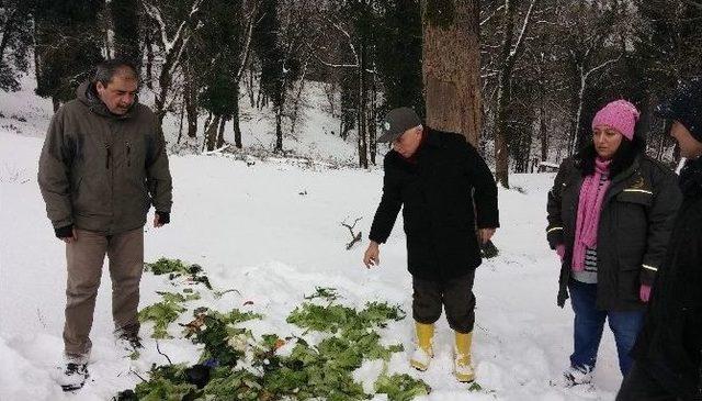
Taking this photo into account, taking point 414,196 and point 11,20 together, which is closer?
point 414,196

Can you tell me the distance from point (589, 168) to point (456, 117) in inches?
119

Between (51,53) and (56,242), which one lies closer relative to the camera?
(56,242)

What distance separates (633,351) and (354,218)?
28.8 ft

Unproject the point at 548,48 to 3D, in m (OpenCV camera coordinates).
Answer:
(10.71, -8.19, 28.33)

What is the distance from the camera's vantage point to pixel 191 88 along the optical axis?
2717cm

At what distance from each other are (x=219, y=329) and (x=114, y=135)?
1948mm

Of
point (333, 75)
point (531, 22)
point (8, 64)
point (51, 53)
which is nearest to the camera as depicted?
point (531, 22)

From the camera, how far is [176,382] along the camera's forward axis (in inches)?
152

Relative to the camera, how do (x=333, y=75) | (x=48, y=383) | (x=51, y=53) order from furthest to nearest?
(x=333, y=75) > (x=51, y=53) > (x=48, y=383)

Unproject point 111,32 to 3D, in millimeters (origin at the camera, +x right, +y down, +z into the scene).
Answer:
(-15159, -10615, 33125)

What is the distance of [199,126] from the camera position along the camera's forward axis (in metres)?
37.7

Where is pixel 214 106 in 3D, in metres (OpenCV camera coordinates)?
(-6.94, -4.80, 26.62)

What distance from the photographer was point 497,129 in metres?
19.4

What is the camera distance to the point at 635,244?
3492 millimetres

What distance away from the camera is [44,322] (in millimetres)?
4500

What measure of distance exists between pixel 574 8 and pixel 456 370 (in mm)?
23917

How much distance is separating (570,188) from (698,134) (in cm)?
154

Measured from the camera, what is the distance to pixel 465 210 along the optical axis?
159 inches

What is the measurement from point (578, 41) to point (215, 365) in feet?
103

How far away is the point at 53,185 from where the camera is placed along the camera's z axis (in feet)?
12.1

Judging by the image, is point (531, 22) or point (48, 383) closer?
point (48, 383)

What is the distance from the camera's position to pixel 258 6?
1038 inches
